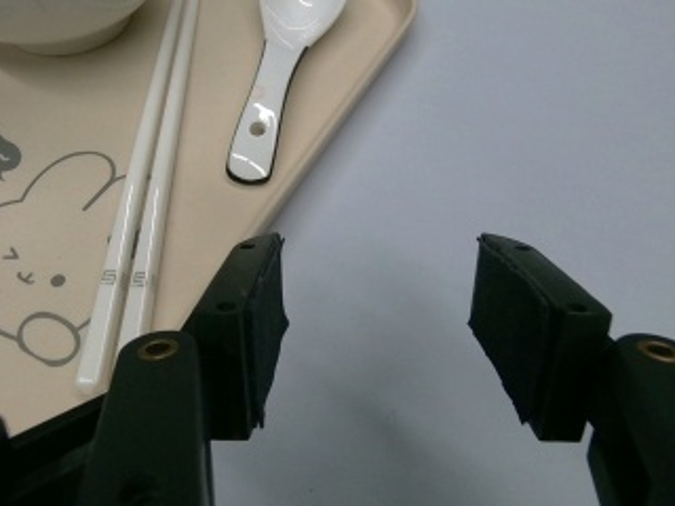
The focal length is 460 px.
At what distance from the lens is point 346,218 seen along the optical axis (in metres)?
0.172

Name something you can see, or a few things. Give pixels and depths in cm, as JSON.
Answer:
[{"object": "chopsticks", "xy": [140, 211], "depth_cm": 16.5}]

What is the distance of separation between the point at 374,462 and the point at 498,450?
0.038 m

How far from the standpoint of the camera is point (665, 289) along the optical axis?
0.553ft

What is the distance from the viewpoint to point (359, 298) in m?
0.158

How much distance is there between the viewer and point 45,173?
0.171m

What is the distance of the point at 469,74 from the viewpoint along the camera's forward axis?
0.216 m

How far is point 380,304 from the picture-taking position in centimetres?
15.7

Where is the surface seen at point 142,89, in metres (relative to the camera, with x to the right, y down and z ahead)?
(-0.083, -0.069, 0.194)

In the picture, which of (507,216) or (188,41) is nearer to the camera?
(507,216)

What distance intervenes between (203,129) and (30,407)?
11.4 cm

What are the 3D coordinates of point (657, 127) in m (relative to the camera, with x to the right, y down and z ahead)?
(0.148, -0.058, 0.211)

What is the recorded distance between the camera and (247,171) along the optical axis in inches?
6.87

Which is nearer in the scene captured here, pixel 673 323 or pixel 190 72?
pixel 673 323

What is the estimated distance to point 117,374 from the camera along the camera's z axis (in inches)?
2.51

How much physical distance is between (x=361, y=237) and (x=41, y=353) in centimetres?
11.0

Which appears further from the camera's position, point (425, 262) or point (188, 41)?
point (188, 41)

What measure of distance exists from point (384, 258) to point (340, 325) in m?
0.030
